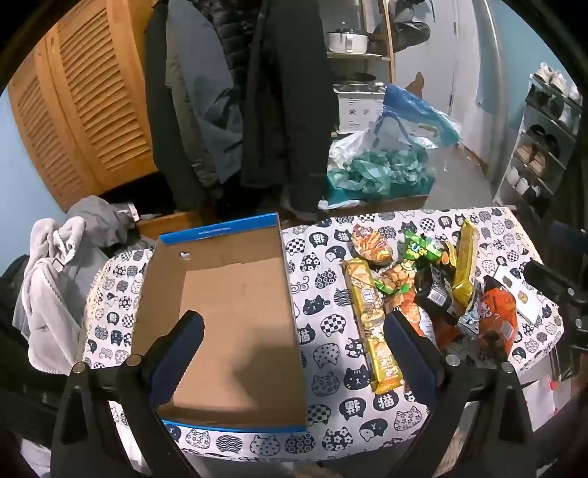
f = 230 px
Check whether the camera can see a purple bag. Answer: No.
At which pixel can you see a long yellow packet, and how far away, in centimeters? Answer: (370, 331), 23.2cm
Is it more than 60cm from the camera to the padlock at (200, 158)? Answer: Not in the image.
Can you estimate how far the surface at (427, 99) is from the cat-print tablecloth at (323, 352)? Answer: 177.5cm.
